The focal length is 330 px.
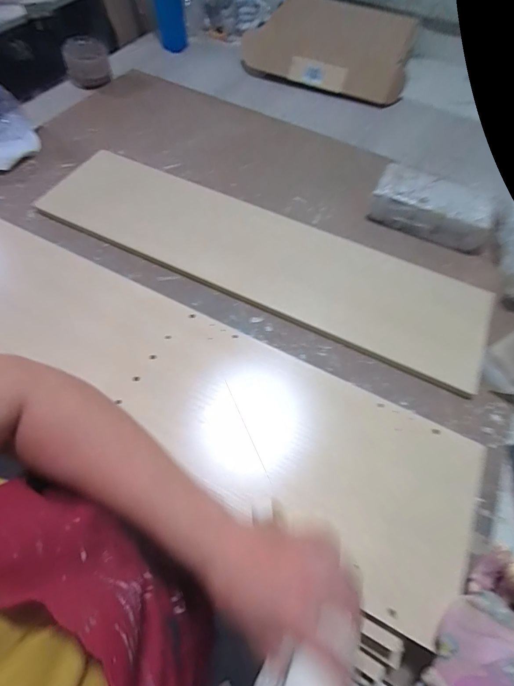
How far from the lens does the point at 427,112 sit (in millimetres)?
843

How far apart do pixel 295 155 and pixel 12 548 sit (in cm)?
77.7

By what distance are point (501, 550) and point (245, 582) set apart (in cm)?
22.7

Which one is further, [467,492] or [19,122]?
[19,122]

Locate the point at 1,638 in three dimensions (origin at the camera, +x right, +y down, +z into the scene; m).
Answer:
(-0.118, 0.137, 0.152)

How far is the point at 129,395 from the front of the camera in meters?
0.369

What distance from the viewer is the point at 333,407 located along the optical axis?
38.5 cm

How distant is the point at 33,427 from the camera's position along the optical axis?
0.754ft

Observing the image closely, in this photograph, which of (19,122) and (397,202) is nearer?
(397,202)

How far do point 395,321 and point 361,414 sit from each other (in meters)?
0.187

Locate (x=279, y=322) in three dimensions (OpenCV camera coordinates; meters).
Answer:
(0.035, -0.032, 0.511)

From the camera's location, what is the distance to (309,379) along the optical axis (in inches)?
15.56

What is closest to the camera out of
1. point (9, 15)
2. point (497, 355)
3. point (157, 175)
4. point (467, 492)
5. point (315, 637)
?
point (315, 637)

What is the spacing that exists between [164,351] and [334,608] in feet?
0.984

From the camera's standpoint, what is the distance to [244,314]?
1.715ft

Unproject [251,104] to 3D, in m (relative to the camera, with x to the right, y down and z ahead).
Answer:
(-0.016, -0.638, 0.879)

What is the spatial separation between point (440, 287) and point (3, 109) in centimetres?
101.5

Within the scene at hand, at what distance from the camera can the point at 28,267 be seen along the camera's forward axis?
492 mm

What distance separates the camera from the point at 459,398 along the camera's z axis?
1.544 ft

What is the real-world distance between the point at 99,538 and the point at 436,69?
4.734ft

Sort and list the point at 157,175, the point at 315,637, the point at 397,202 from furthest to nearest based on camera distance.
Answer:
the point at 157,175 → the point at 397,202 → the point at 315,637

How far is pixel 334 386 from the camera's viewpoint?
0.389m

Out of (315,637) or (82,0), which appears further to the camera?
(82,0)
